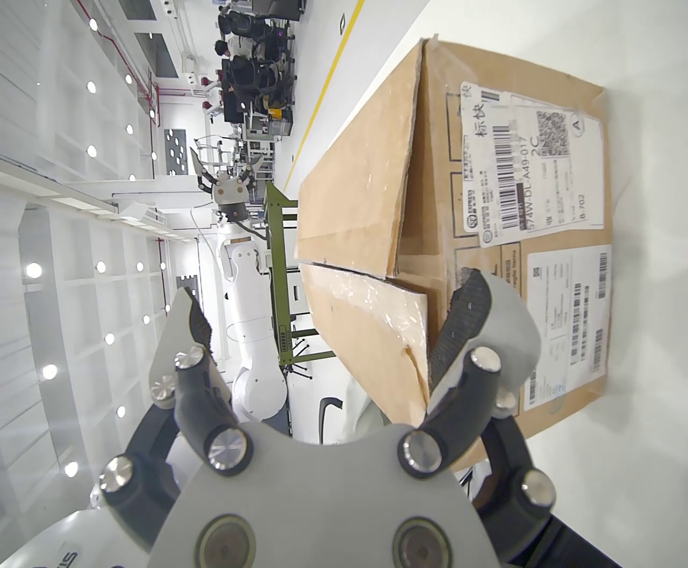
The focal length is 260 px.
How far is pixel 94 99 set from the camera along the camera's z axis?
14.012 feet

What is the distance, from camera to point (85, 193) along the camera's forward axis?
14.161 ft

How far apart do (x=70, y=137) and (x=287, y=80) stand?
3794 mm

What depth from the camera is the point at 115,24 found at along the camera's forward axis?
14.049 ft

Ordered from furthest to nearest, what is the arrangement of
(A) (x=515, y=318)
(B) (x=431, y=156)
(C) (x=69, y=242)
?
1. (C) (x=69, y=242)
2. (B) (x=431, y=156)
3. (A) (x=515, y=318)

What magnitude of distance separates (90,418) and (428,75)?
646.2 centimetres

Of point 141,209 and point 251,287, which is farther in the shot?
point 141,209

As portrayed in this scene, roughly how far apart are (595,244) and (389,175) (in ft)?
0.497

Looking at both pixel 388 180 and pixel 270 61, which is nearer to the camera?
pixel 388 180

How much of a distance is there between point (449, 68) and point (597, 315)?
19.3 centimetres

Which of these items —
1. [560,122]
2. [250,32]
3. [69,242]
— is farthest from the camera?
[69,242]

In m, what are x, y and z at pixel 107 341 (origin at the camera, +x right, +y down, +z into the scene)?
(-4.435, 1.307, 4.753)

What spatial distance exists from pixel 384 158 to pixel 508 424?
14.0cm

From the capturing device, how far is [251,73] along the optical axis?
133.04 inches

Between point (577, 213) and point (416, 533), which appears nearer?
point (416, 533)

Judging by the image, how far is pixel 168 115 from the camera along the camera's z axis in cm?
567.3

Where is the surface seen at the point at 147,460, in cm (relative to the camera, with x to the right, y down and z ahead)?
(-5.0, 4.9, 6.4)

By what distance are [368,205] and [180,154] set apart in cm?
733.8

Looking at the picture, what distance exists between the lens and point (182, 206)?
5361 millimetres

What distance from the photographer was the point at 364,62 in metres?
1.755

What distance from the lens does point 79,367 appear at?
13.377 feet

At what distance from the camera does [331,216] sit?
244mm

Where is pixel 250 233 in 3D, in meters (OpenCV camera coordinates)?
(-0.187, -0.089, 0.556)
